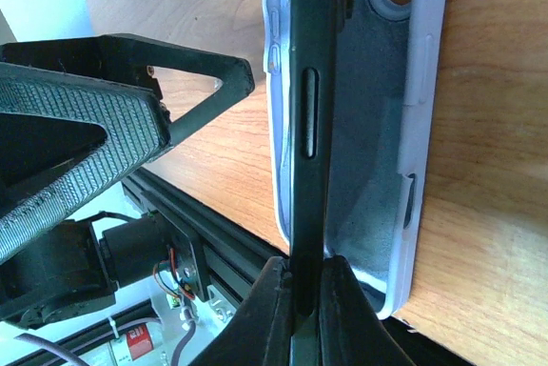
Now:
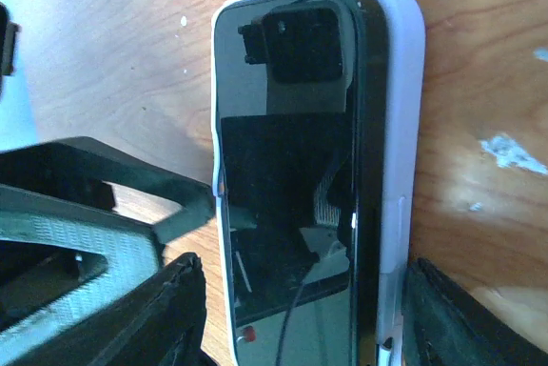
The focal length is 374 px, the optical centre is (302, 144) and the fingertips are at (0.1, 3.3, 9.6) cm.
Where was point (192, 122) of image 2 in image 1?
[238, 14]
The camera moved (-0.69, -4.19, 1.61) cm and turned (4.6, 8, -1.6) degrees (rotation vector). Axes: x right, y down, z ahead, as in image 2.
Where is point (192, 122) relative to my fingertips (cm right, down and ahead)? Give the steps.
Match in image 1: (238, 14)
Lens distortion: small
Without the rotation = (238, 14) rotated by (-4.6, -8, 1.6) degrees = (188, 41)
Parallax in y = 41 − 122 = -81 px
Pixels from centre = 41 − 144 = -103 px
Depth = (focal length × move down − pixels from centre × move ahead) / parallax = (374 × (-4.19) − (-103) × 1.61) / (-81) = (-1567.06 − (-165.83)) / (-81) = -1401.23 / (-81) = 17.3 cm
Right of the camera = (x − centre x) × depth / focal length = (192 − 302) × 17.3 / 374 = -5.1 cm
Down from the camera = (y − centre y) × depth / focal length = (122 − 144) × 17.3 / 374 = -1.0 cm
From the fingertips = (right, down, depth) − fingertips = (-5.1, -1.0, 17.3) − (0.1, 3.3, 9.6) = (-5.2, -4.3, 7.7) cm
If I closed now, would that point be between the fingertips? no
